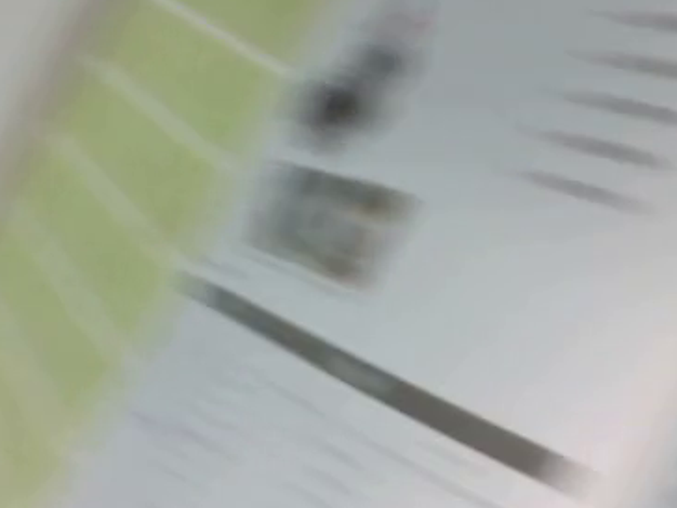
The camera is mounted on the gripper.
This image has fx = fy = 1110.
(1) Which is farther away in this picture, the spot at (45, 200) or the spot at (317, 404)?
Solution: spot at (45, 200)
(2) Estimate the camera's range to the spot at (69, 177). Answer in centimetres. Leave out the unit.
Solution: 46.4
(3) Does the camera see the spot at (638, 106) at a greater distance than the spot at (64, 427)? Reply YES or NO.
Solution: NO
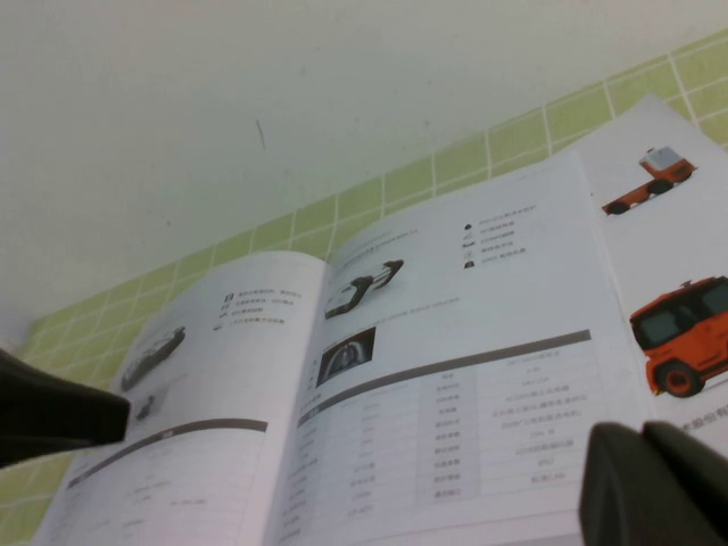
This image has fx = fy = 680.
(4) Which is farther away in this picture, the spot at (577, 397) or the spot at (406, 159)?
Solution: spot at (406, 159)
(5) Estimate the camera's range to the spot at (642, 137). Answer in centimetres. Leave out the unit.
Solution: 41.7
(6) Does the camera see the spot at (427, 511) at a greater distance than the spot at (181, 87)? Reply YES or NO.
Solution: NO
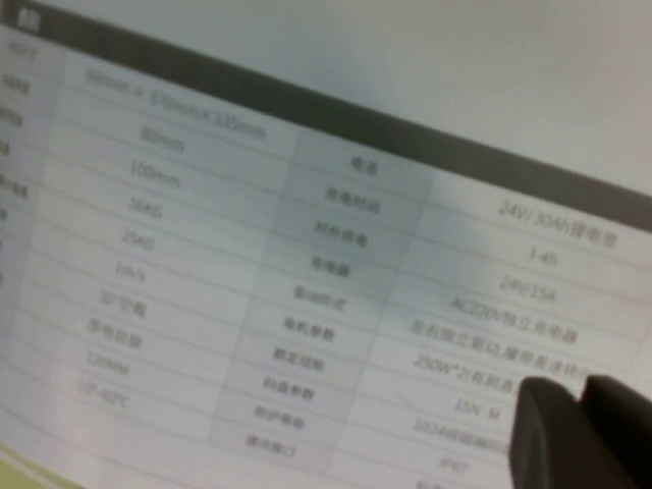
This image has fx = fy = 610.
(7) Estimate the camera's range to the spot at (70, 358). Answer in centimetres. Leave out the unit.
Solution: 15.6
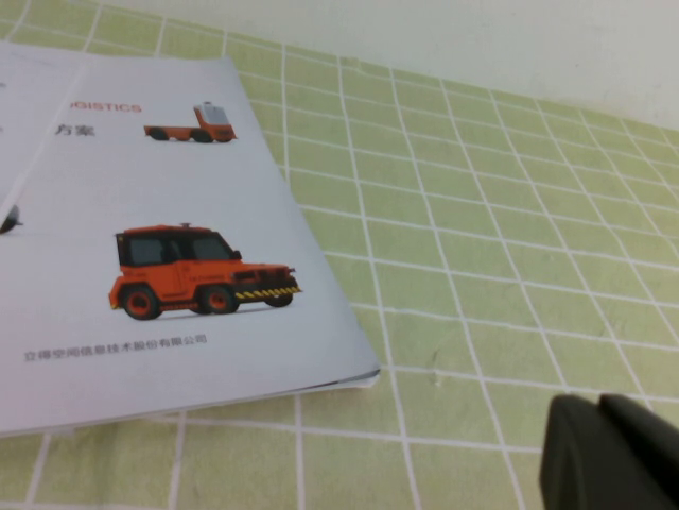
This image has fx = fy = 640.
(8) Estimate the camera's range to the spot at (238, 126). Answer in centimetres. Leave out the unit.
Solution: 38.6
